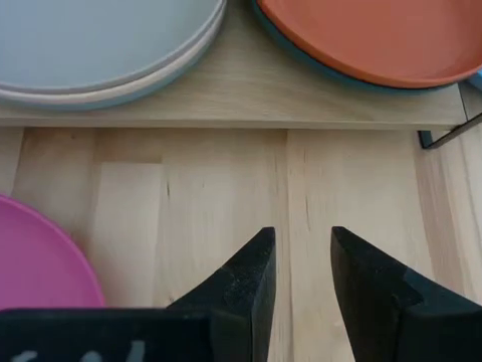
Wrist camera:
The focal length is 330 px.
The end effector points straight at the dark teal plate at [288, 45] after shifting three millimetres left and sixty-four millimetres up.
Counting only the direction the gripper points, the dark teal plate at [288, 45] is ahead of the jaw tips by one hundred sixteen millimetres.
